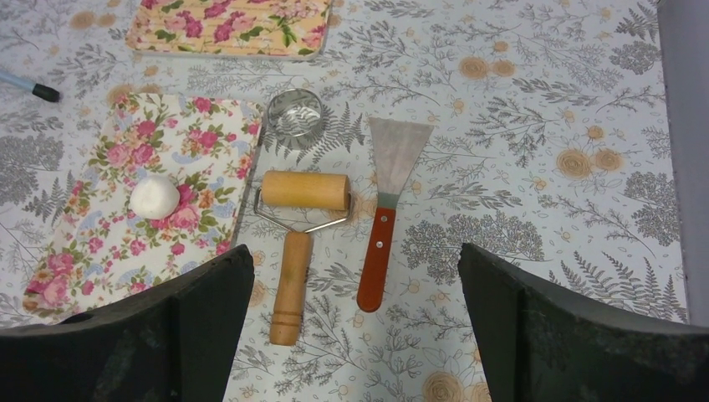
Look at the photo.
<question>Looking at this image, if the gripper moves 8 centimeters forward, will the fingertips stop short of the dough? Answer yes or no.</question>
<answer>yes</answer>
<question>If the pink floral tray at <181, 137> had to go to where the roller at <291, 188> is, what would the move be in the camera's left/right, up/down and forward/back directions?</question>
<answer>right: 16.0 centimeters / down: 7.1 centimeters / back: 7.6 centimeters</answer>
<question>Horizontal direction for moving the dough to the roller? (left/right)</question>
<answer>right</answer>
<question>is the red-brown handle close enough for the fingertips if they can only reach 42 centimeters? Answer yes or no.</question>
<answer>yes</answer>
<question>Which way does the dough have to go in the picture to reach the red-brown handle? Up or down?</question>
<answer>down</answer>
